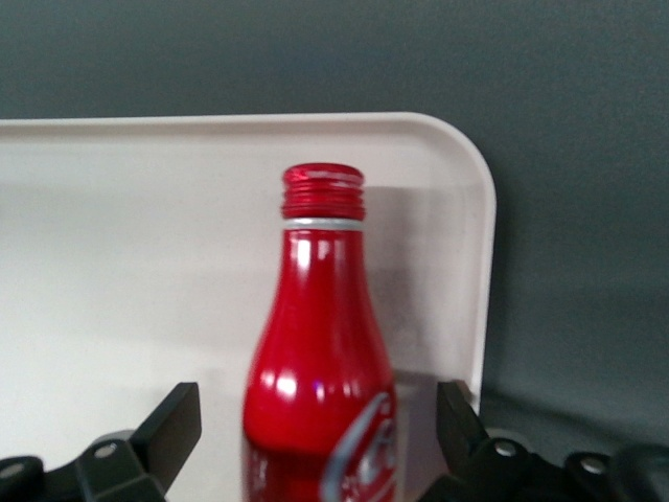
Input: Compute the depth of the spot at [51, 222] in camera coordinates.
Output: 21.5 cm
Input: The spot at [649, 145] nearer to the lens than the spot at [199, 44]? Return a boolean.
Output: True
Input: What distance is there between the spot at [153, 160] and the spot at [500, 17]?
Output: 16.8 cm
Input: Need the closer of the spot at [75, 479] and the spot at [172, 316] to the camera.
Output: The spot at [75, 479]
